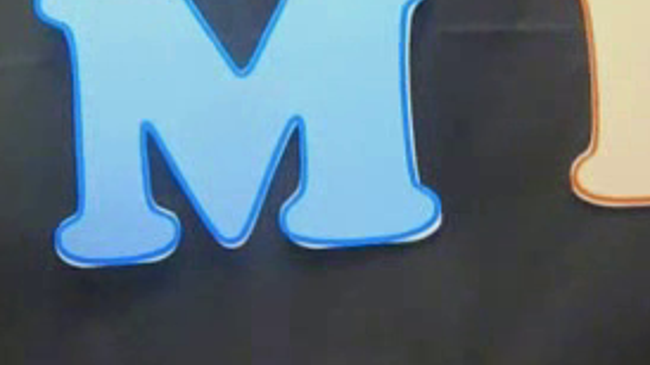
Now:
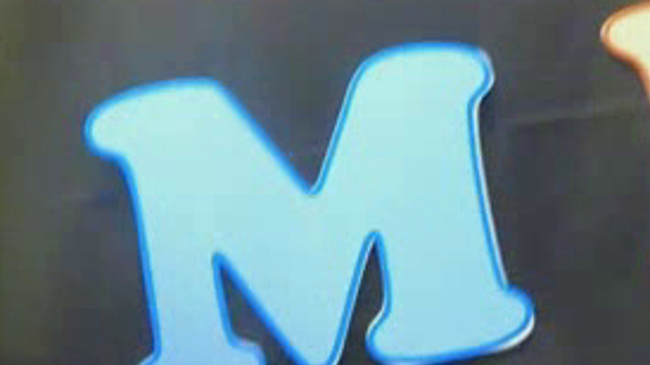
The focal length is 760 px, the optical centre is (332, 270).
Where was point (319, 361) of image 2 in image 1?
[231, 233]
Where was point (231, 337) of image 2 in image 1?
[150, 203]
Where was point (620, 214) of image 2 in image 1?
[539, 129]
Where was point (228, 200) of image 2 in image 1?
[163, 73]
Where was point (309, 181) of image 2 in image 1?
[241, 63]
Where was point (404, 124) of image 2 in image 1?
[339, 20]
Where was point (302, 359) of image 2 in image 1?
[216, 229]
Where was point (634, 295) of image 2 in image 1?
[543, 207]
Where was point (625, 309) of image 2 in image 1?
[532, 219]
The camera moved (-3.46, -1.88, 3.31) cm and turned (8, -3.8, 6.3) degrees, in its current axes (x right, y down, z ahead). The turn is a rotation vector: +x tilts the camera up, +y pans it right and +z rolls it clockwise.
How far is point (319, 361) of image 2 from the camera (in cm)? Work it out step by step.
In image 1: (231, 233)
Lens distortion: too large to triangulate
Estimated depth ≈ 63.7 cm
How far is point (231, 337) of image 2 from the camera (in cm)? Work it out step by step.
In image 1: (150, 203)
Lens distortion: too large to triangulate
Estimated depth ≈ 63.6 cm
